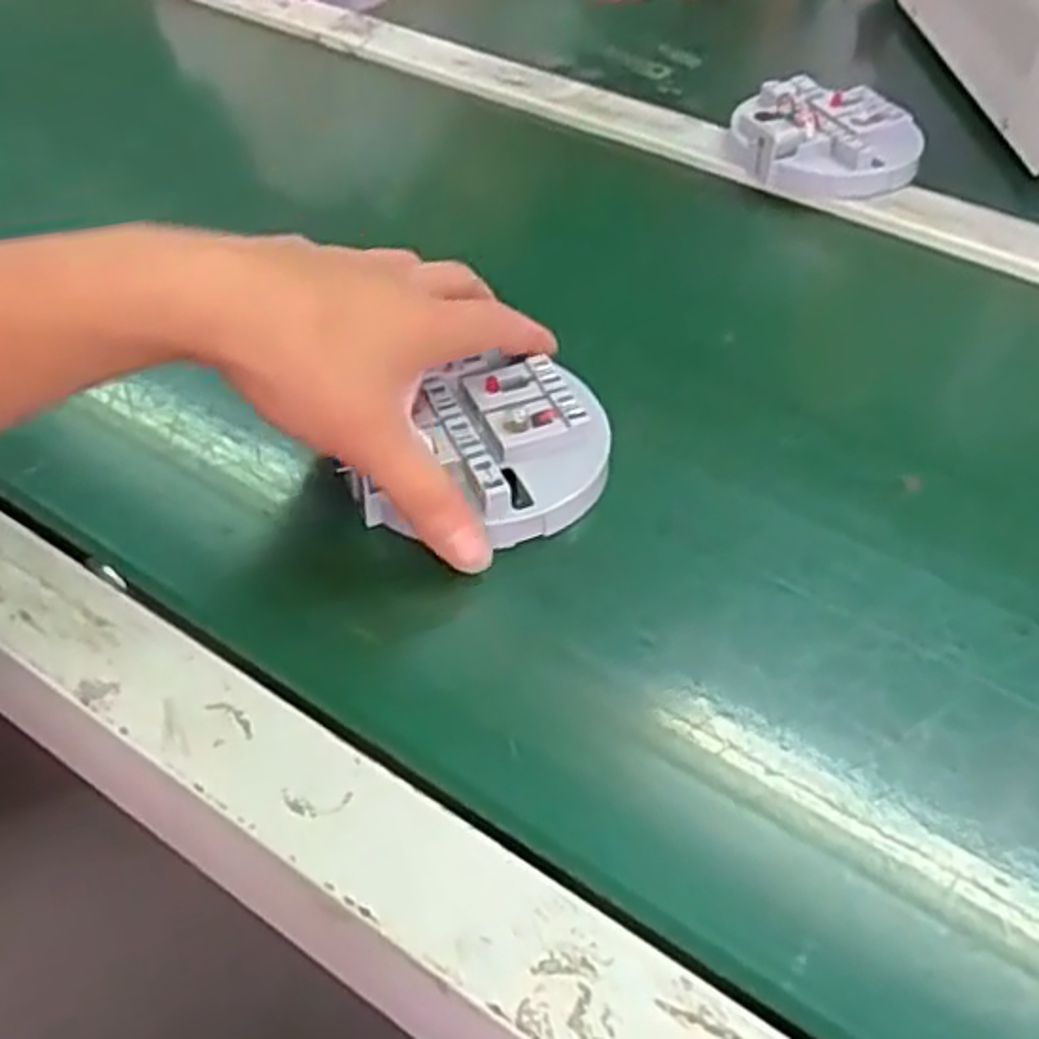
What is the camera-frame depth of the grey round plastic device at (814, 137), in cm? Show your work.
Edges: (730, 121), (923, 154)
Real span across the view ≈ 10.9 cm
Span in the image = sqrt((923 - 730)^2 + (154 - 121)^2) = 196 px
Focal length ≈ 1080 px
Depth = focal length * real span / span in the image = 1080 * 10.9 / 196 = 60.1 cm
